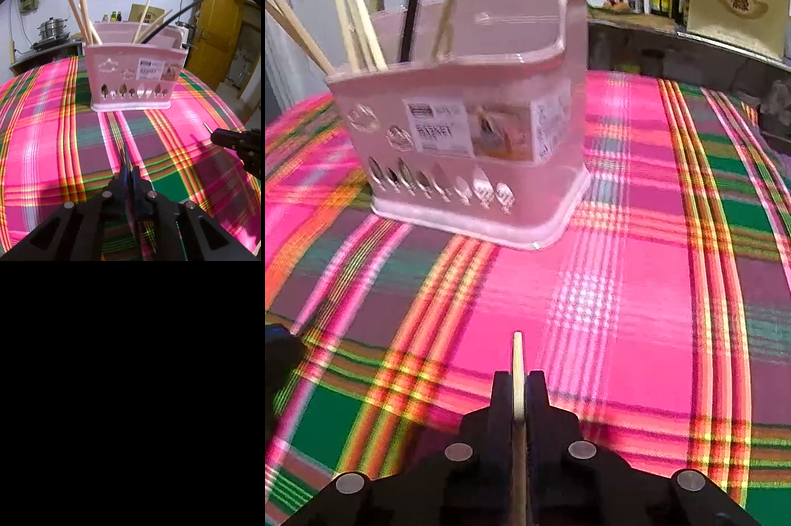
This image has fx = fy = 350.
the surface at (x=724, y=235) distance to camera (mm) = 200
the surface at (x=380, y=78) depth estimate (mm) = 153
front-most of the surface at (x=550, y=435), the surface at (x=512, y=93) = surface at (x=550, y=435)
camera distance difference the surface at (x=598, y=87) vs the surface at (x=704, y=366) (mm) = 260
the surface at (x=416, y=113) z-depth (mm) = 164
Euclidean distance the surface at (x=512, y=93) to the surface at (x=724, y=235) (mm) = 156
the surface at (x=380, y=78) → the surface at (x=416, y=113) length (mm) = 29
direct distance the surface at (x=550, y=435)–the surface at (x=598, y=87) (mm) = 427
